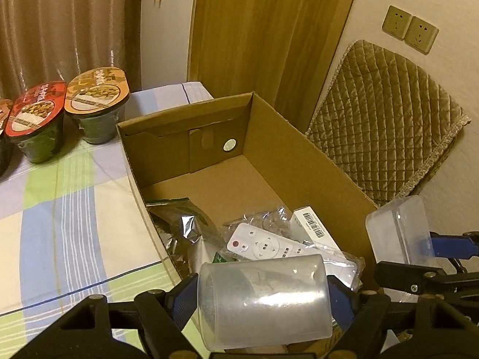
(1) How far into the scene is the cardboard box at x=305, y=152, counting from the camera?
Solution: 0.341 m
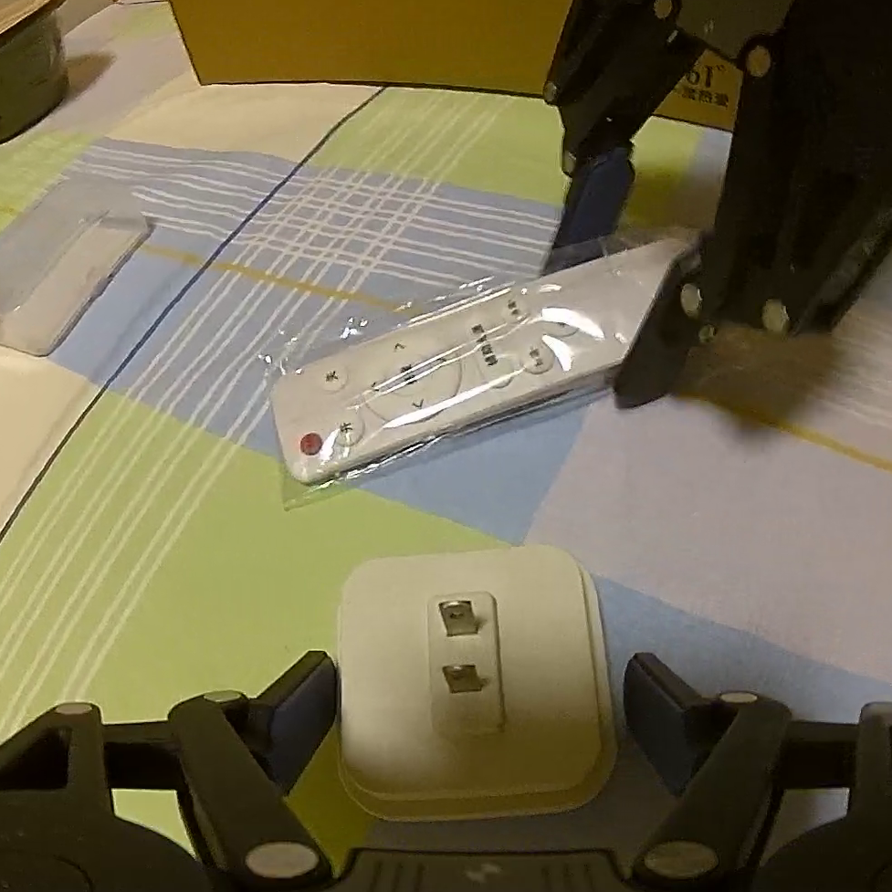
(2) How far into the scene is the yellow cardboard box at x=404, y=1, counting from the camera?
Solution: 0.265 m
